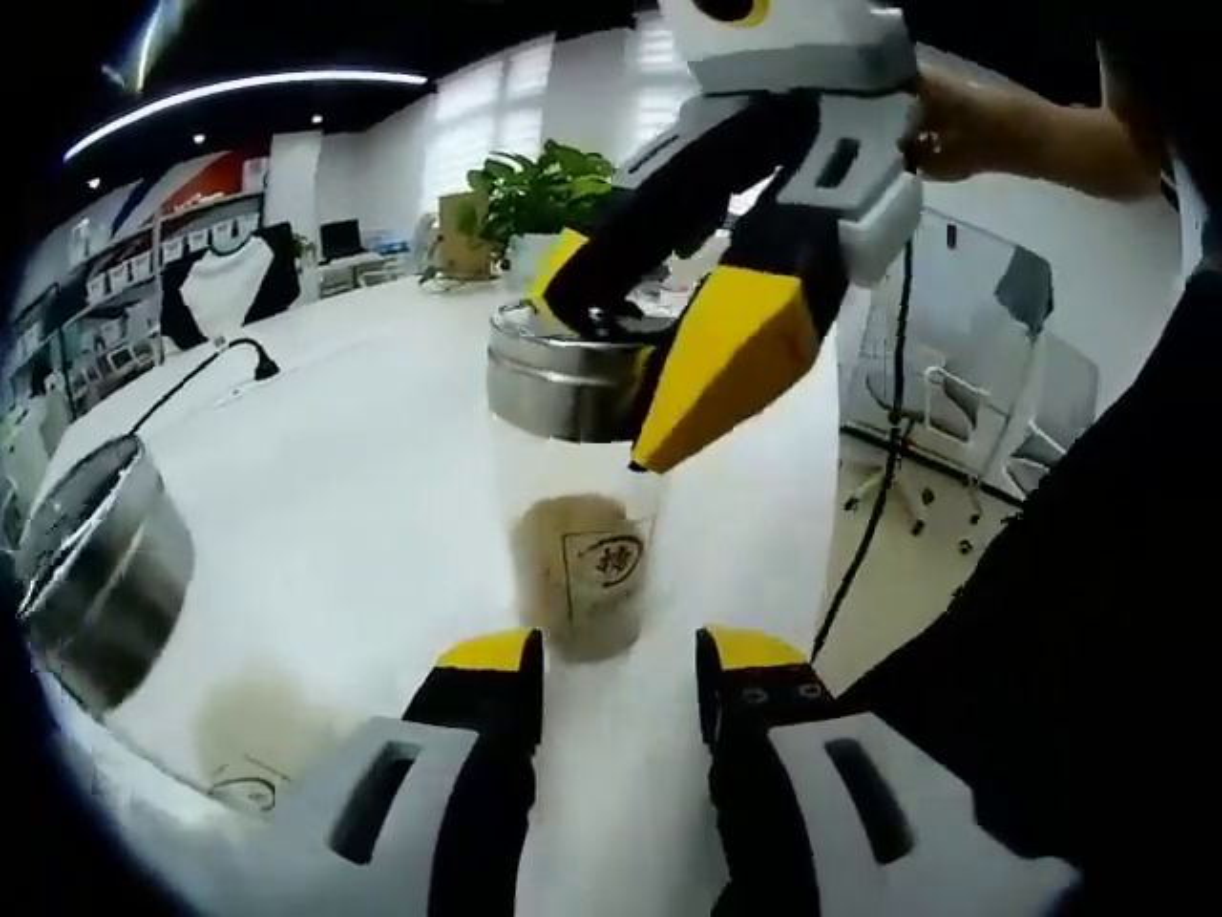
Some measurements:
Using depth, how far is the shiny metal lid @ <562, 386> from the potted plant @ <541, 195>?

85.3 cm

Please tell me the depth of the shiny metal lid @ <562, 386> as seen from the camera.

8.7 cm

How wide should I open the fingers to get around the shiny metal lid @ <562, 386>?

2.4 cm

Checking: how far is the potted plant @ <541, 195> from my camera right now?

72.3 cm

